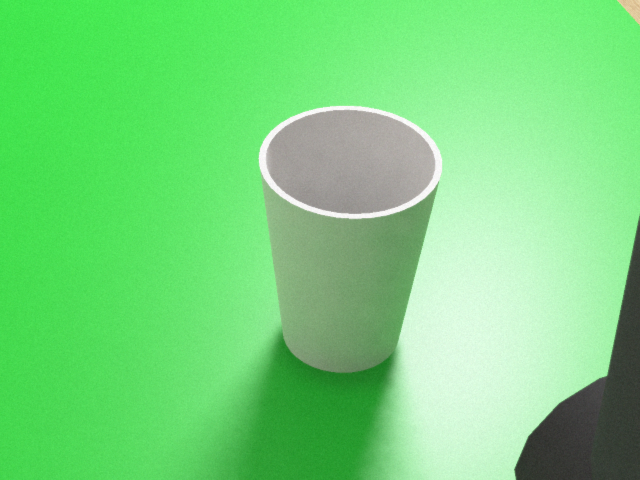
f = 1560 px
The distance from the camera to the cup seen at (342, 254) comes out to 0.681 m.
The straight-line distance between the cup seen at (342, 254) and the surface at (319, 226) is 0.019 m.
Looking through the camera, the surface at (358, 315) is about 0.712 m away.
The surface at (369, 207) appears at a camera distance of 0.751 m.
Given the surface at (293, 312) and the surface at (553, 467), the farther one from the lens is the surface at (293, 312).
